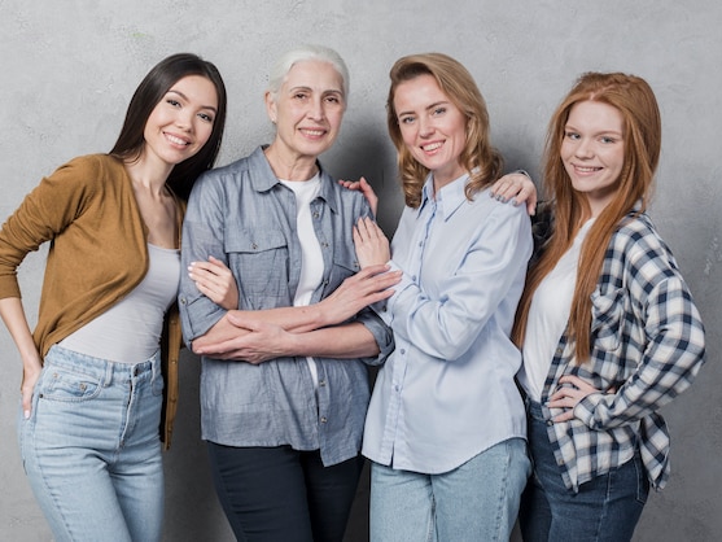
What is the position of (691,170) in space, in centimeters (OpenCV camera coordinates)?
(108, -33, 262)

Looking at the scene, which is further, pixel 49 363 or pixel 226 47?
pixel 226 47

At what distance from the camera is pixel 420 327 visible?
1953 millimetres

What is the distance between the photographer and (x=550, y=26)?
263 cm

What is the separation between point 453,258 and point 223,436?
734 mm

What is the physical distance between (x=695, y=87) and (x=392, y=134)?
1044 millimetres

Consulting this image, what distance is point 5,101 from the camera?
261cm

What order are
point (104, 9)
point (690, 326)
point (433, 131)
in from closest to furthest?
point (690, 326), point (433, 131), point (104, 9)

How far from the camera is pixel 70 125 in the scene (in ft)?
8.64

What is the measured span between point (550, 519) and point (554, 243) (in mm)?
702

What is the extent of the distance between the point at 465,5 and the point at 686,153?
87 centimetres

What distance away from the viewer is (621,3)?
2603 mm

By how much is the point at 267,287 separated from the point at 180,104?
54 cm

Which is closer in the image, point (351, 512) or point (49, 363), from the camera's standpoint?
point (49, 363)

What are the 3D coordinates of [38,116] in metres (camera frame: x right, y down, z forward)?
(-1.08, -0.52, 2.62)

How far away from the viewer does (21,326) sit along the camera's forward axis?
78.2 inches

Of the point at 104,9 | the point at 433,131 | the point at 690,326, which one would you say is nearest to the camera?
the point at 690,326

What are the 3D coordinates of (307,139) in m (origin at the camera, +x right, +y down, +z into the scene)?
(-0.14, -0.35, 2.10)

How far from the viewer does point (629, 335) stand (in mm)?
1855

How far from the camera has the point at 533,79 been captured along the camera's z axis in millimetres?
2658

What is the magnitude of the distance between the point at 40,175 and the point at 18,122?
0.19 m

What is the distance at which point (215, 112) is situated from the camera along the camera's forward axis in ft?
7.14

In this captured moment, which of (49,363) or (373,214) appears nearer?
(49,363)
